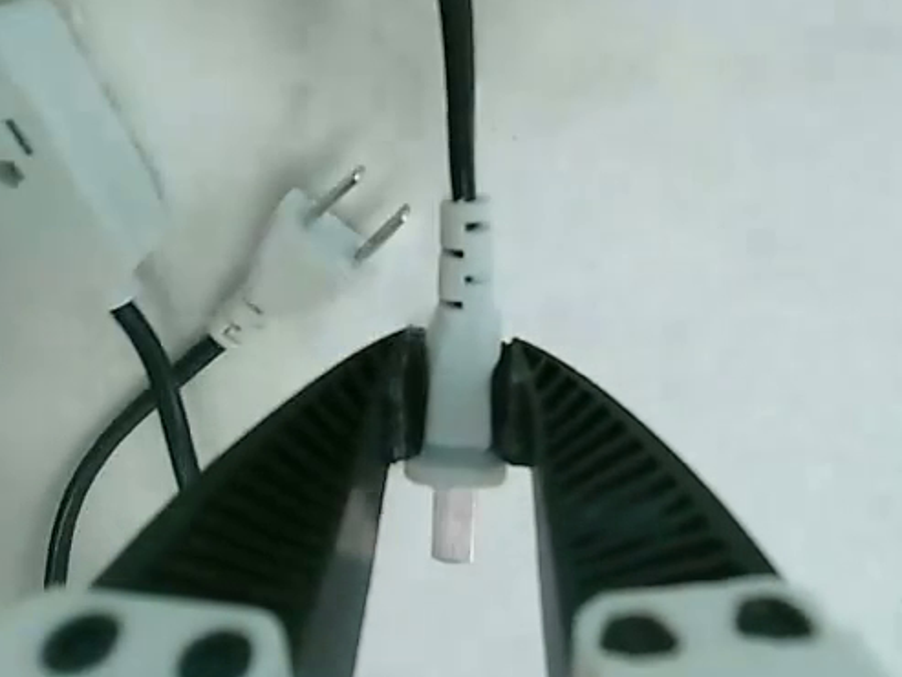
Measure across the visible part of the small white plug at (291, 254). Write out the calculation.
Real size ≈ 1.9 cm
Edge pixels: (267, 232), (334, 293)
Apparent size = √((334 − 267)² + (293 − 232)²) = 91 px
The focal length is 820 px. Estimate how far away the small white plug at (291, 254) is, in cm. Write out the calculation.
Distance from the camera = focal length × real size ÷ apparent size = 820 × 1.9 ÷ 91 = 17.1 cm
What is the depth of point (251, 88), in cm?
15.4
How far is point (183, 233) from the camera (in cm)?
17.0
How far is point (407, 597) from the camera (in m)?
0.22
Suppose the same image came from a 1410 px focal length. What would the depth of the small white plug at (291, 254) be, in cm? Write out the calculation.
Distance from the camera = focal length × real size ÷ apparent size = 1410 × 1.9 ÷ 91 = 29.4 cm
